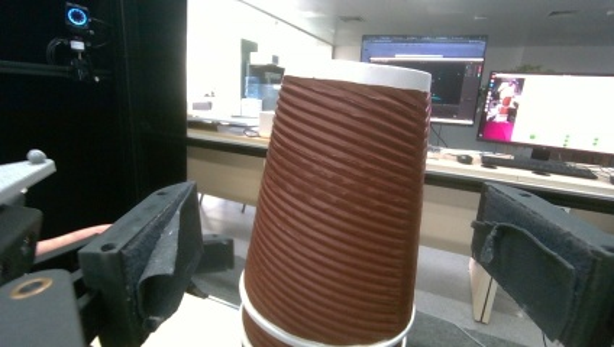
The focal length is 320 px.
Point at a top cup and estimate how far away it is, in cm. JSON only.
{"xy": [341, 210], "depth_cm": 11.4}
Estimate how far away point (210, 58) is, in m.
3.955
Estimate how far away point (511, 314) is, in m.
1.555
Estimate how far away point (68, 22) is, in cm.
115.0
